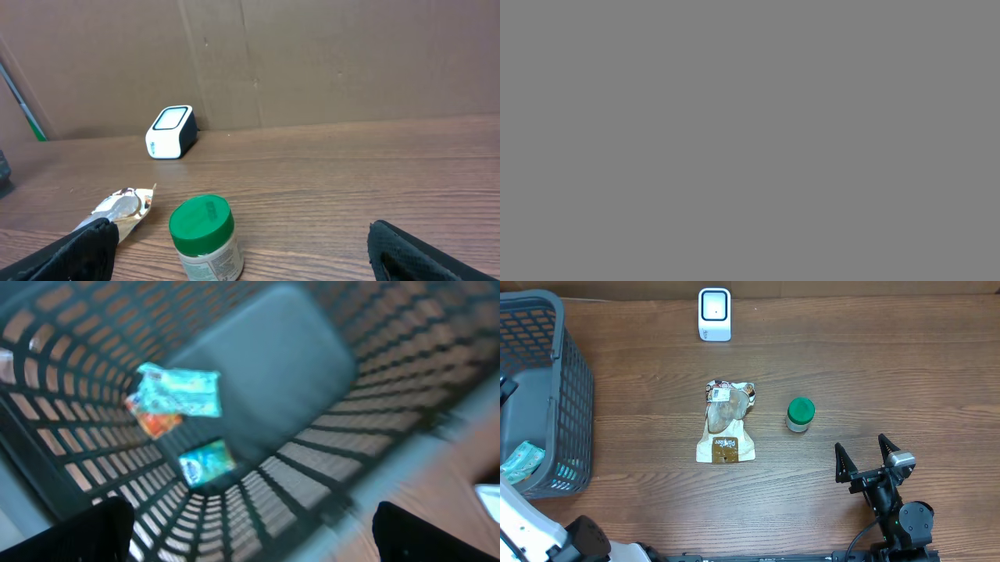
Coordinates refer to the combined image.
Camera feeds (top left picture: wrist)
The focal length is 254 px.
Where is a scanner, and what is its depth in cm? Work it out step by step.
Location: (169, 130)
Edge pixels: (146, 135), (198, 130)
Span in pixels = √((198 − 146)² + (135 − 130)²) = 52 px
Real span ≈ 12.3 cm
Depth = focal length × real span / span in pixels = 254 × 12.3 / 52 = 60.1 cm
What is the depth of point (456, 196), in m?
0.336
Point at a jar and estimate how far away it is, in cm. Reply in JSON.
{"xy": [205, 233], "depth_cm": 24.0}
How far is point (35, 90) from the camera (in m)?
0.810
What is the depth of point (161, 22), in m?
0.604
